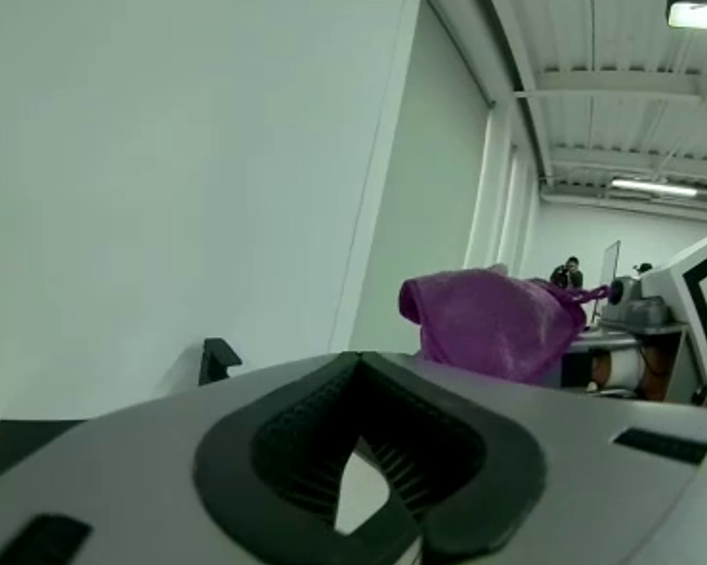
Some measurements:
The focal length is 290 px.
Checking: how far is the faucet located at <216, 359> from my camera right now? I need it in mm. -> Approx. 549 millimeters.
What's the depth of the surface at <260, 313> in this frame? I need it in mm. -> Approx. 694 millimeters.
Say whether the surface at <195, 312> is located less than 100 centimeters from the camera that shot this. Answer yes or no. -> Yes.
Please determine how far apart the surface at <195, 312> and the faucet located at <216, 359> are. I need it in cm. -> Approx. 11 centimeters.
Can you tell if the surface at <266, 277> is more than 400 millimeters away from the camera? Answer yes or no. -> Yes.
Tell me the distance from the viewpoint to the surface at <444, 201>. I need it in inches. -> Approx. 68 inches.
